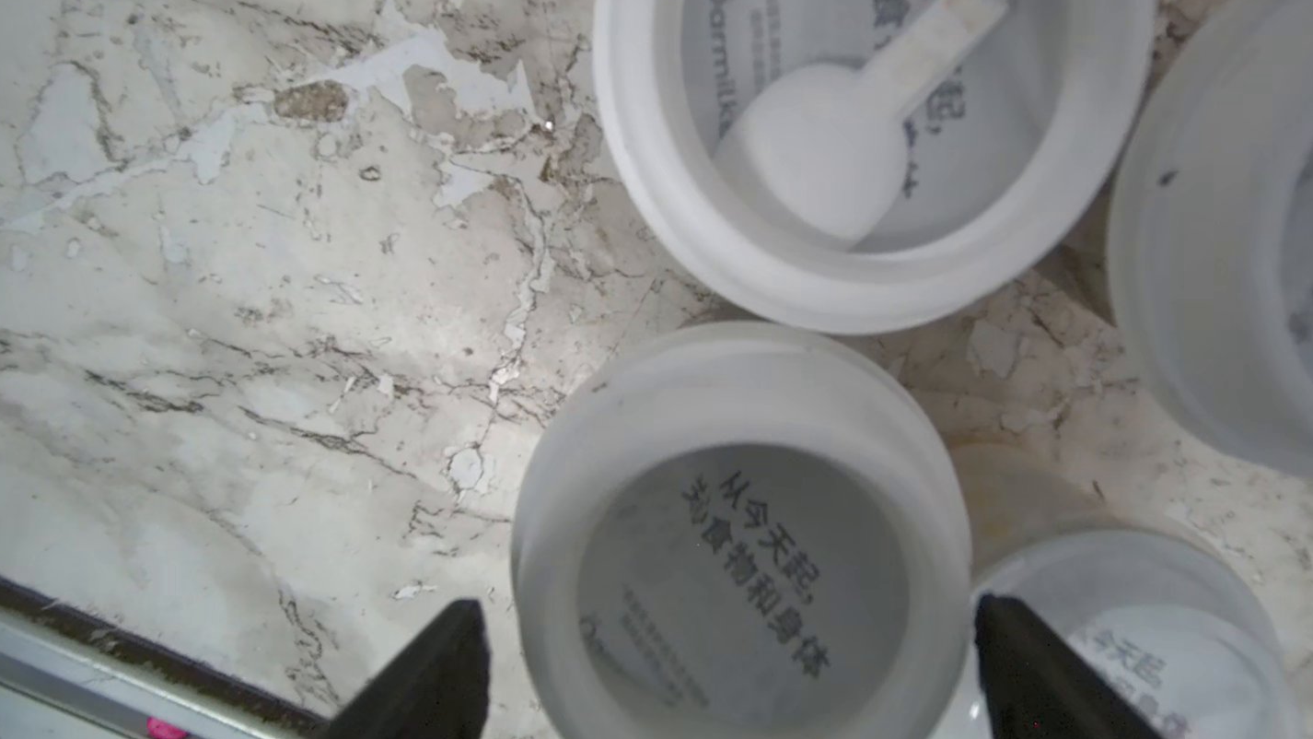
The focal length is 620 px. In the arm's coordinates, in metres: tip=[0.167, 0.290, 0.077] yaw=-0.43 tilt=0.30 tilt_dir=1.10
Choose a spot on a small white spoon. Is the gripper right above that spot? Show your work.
Small white spoon: pixel (814, 152)
Where the gripper would land: (717, 447)
Offset right in the image ≈ 0.012 m
Offset up in the image ≈ 0.068 m
Image right, in the arm's axes = (cos(yaw), sin(yaw)) = (cos(-0.43), sin(-0.43)) = (0.909, -0.417)
Image up, in the arm's axes = (-sin(yaw), cos(yaw)) = (0.417, 0.909)
Move = offset right · image right + offset up · image up = 0.012 · (0.909, -0.417) + 0.068 · (0.417, 0.909) = (0.039, 0.057) m
Goal = tip + move = (0.167, 0.290) + (0.039, 0.057) = (0.206, 0.347) m
Length of the move = √(0.039² + 0.057²) = 0.069 m
Lined up (within 0.02 m)? 0.069 ≥ 0.02, so no
